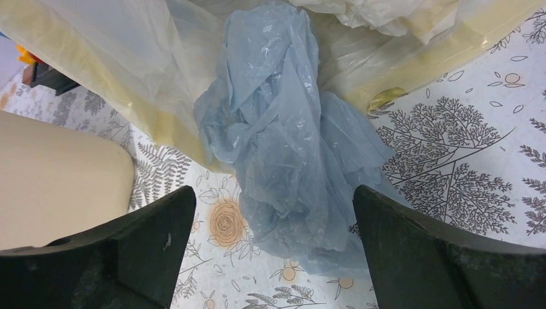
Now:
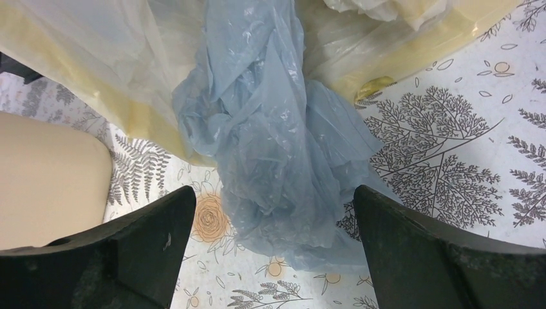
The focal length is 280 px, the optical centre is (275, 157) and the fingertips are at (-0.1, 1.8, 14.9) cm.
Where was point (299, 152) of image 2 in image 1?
[313, 159]
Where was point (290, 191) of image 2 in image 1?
[305, 195]
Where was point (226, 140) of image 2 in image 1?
[246, 147]
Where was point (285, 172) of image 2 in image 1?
[300, 178]
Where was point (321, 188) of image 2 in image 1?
[335, 194]
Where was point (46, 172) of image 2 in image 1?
[75, 177]
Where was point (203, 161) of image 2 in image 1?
[222, 168]
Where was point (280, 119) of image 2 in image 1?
[296, 128]
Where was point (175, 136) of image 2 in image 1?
[196, 144]
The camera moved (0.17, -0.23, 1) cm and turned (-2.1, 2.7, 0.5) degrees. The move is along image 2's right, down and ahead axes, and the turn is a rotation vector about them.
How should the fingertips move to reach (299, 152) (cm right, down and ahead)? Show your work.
In image 1: (313, 159)
Lens distortion: small
With the camera's turn undone = (313, 159) rotated by (2.1, -2.7, -0.5) degrees = (300, 148)
Shift in y = 148 − 152 = -4 px, too small to triangulate
Estimated depth ≈ 14.1 cm
Right of the camera = (x − centre x) × depth ÷ focal length = (299 − 275) × 14.1 ÷ 280 = 1.2 cm
Down from the camera = (y − centre y) × depth ÷ focal length = (152 − 157) × 14.1 ÷ 280 = -0.3 cm
From the fingertips = (right, down, depth) − fingertips = (1.2, -0.3, 14.1) − (-0.1, 1.8, 14.9) = (1.3, -2.1, -0.8) cm
Between the fingers? no
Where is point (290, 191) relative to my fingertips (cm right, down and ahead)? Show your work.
In image 1: (305, 195)
Lens distortion: small
With the camera's turn undone = (305, 195) rotated by (2.1, -2.7, -0.5) degrees = (292, 184)
Shift in y = 184 − 191 = -7 px, too small to triangulate
Estimated depth ≈ 14.3 cm
Right of the camera = (x − centre x) × depth ÷ focal length = (290 − 275) × 14.3 ÷ 280 = 0.8 cm
Down from the camera = (y − centre y) × depth ÷ focal length = (191 − 157) × 14.3 ÷ 280 = 1.7 cm
From the fingertips = (right, down, depth) − fingertips = (0.8, 1.7, 14.3) − (-0.1, 1.8, 14.9) = (0.9, -0.1, -0.6) cm
Between the fingers? yes
